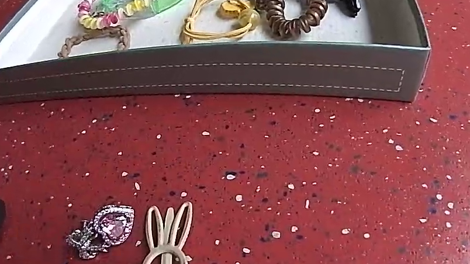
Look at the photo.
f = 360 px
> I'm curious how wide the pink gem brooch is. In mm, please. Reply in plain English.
The width of the pink gem brooch is 17 mm.
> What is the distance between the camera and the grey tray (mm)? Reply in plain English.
In camera coordinates, the grey tray has a depth of 187 mm.
